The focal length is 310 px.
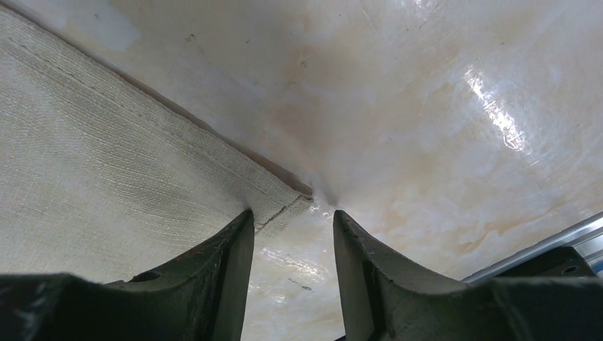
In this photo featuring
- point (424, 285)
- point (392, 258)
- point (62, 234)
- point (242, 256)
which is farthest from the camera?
point (62, 234)

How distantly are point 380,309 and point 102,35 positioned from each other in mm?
109

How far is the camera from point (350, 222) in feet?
0.405

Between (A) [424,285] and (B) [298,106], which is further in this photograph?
(B) [298,106]

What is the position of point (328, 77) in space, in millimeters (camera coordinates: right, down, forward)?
(9, -33, 108)

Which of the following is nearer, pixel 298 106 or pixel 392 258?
pixel 392 258

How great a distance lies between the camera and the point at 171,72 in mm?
102

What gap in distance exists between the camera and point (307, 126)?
0.121 metres

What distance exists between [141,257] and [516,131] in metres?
0.193

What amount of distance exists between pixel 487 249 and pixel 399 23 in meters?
0.159

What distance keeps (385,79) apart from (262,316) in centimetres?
18.7

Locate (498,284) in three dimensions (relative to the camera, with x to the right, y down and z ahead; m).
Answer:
(0.022, 0.012, 0.033)

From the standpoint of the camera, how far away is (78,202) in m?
0.135

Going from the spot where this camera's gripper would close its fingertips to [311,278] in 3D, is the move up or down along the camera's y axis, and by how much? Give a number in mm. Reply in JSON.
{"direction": "down", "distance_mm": 47}

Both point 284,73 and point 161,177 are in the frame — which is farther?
point 161,177

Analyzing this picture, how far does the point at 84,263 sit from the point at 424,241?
189mm

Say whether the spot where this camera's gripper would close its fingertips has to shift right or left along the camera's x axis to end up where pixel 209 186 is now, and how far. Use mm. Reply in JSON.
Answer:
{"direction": "left", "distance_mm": 37}

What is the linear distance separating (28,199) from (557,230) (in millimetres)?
281

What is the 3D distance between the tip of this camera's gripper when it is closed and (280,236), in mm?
21

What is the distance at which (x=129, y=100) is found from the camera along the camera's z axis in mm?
107

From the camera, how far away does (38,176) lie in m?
0.124

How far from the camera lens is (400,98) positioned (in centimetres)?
11.6

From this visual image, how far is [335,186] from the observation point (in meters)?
0.143

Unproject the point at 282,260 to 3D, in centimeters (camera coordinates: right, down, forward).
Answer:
(-1.1, 5.1, 17.8)

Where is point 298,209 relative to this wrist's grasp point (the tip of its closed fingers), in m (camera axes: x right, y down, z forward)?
(0.002, -0.002, 0.003)

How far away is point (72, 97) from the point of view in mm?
104

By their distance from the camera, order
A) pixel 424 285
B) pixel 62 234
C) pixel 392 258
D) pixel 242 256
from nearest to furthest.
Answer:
pixel 424 285 → pixel 392 258 → pixel 242 256 → pixel 62 234
